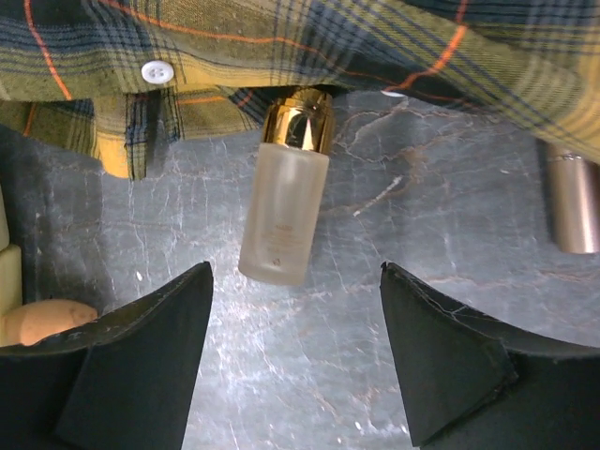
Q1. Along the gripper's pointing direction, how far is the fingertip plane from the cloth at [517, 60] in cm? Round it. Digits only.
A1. 2

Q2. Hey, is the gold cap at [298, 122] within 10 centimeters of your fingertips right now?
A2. Yes

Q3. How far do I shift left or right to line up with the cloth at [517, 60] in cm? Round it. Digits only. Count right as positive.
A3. 6

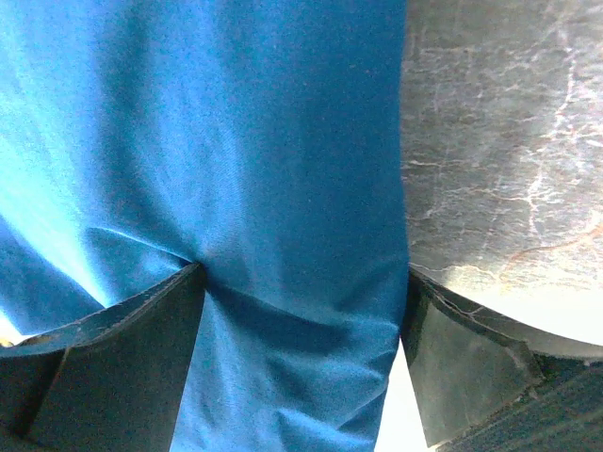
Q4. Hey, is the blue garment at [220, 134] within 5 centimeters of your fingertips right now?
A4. No

